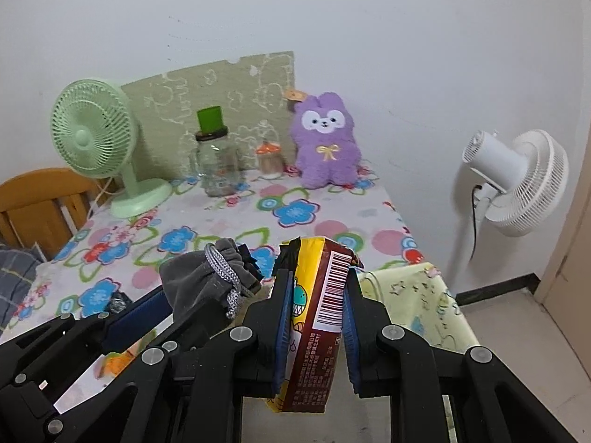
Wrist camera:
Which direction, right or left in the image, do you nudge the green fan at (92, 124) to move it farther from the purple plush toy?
left

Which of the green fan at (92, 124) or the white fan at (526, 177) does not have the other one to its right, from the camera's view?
the white fan

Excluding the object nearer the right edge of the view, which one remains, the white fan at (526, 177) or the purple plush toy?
the purple plush toy

